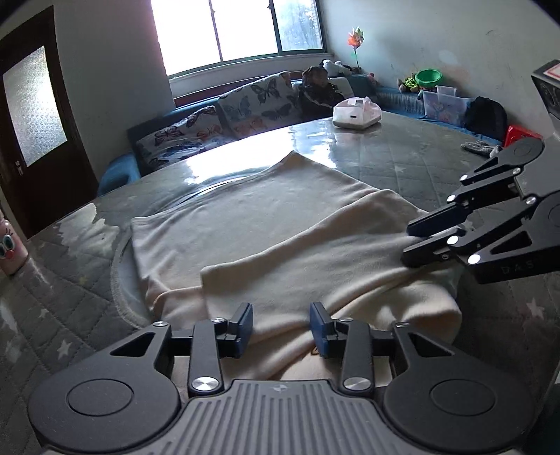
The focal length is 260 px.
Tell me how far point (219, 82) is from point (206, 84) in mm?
139

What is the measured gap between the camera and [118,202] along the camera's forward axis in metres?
0.44

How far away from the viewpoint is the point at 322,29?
237.9cm

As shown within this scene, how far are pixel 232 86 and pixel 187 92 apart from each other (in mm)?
464

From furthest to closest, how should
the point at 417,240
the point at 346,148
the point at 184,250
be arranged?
1. the point at 346,148
2. the point at 184,250
3. the point at 417,240

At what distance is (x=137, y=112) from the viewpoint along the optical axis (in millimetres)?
1509

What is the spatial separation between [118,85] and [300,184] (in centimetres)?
188.6

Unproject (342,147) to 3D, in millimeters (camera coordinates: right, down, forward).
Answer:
(113, -186, 454)

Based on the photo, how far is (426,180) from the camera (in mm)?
315

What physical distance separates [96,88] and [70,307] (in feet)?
6.28

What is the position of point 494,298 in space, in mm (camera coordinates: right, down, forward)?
(173, 42, 156)

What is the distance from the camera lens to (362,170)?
1.183 feet

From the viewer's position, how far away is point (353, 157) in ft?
1.33

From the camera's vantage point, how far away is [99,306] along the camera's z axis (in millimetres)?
219

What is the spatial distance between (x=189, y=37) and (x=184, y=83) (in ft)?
1.82

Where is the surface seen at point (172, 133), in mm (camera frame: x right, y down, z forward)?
(-736, -757, 1519)

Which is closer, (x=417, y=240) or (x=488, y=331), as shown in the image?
(x=488, y=331)

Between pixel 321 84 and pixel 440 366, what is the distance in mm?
2128

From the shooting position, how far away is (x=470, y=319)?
0.15m

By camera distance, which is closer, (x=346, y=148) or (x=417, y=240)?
(x=417, y=240)

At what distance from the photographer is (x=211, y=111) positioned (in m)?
1.61

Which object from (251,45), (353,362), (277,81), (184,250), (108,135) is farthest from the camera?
(251,45)

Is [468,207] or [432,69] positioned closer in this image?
[468,207]
